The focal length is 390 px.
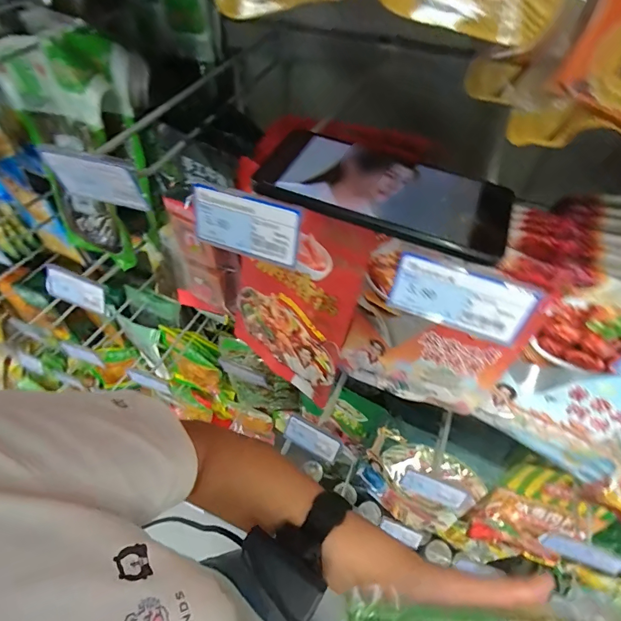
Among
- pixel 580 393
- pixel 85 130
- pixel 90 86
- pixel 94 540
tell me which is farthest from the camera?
pixel 85 130

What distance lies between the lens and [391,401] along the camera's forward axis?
0.640 m

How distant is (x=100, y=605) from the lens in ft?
0.606

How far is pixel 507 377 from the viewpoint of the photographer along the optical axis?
1.196 ft

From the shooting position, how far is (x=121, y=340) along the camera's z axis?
113.1cm

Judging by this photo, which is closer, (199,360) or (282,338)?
(282,338)

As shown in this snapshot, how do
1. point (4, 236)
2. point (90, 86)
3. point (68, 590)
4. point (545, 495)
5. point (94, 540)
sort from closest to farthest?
point (68, 590) < point (94, 540) < point (90, 86) < point (545, 495) < point (4, 236)

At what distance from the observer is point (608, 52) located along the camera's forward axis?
195 mm

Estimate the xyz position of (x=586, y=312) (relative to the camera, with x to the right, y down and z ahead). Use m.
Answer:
(0.205, 0.002, 0.290)

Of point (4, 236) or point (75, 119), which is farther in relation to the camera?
point (4, 236)

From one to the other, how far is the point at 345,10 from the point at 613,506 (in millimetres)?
667

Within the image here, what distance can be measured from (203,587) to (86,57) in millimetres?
536

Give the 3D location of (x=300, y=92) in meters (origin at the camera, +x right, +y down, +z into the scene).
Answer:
(-0.016, -0.342, 0.614)

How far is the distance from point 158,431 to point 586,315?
342mm

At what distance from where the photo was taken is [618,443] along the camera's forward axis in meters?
0.341

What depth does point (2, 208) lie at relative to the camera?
688mm

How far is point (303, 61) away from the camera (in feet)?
1.876

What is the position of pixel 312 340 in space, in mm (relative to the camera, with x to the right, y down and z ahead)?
(2, 30, 398)

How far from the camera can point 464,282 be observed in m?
0.230

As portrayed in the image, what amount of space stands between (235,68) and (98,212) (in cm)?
26.4

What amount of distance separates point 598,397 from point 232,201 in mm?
330

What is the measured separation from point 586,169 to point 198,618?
0.635 meters
